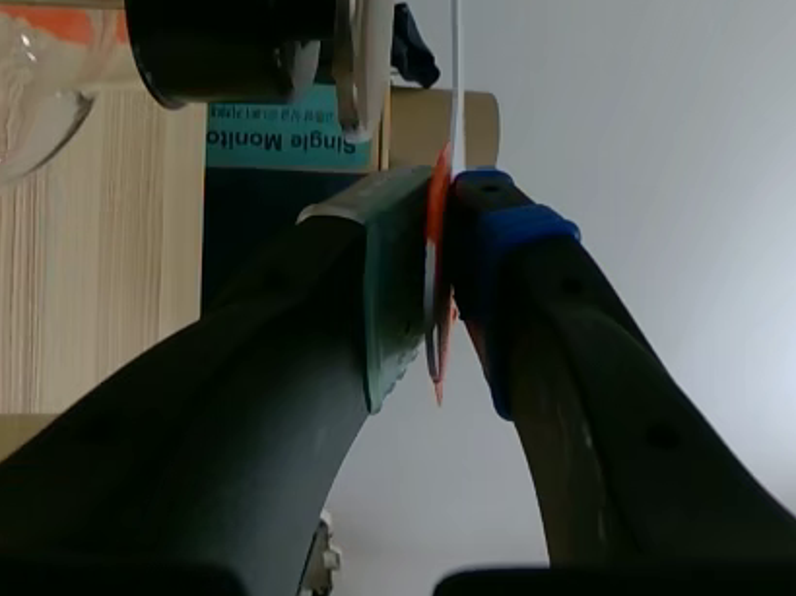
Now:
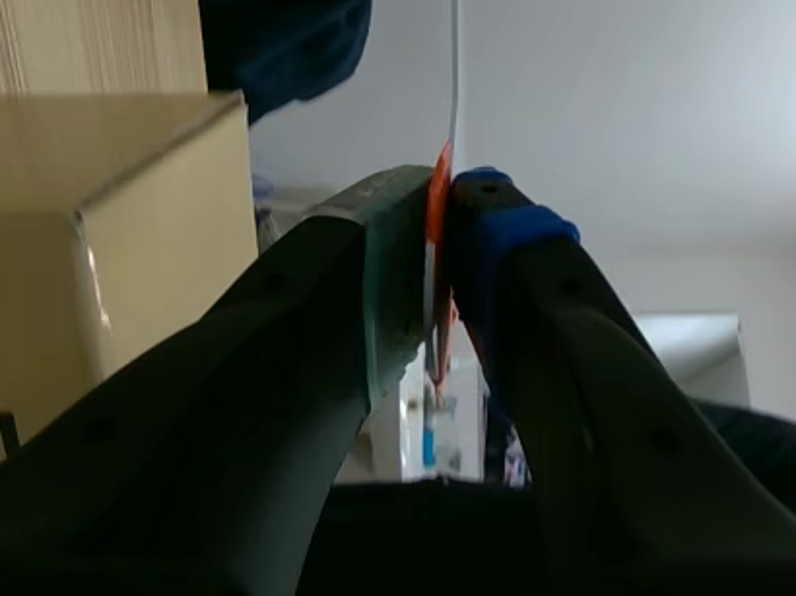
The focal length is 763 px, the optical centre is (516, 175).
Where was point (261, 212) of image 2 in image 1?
hidden
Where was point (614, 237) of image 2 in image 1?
hidden
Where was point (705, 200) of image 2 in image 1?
hidden
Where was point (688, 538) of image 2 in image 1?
on the gripper
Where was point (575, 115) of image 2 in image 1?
hidden
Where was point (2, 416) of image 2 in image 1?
out of view
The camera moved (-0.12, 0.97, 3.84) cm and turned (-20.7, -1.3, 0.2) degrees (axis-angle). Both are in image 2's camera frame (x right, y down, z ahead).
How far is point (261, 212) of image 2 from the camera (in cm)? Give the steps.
Match in image 1: hidden, so can't triangulate
Estimated depth ≈ 199.9 cm
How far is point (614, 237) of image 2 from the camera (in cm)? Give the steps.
Match in image 1: hidden, so can't triangulate
Estimated depth ≈ 239.4 cm
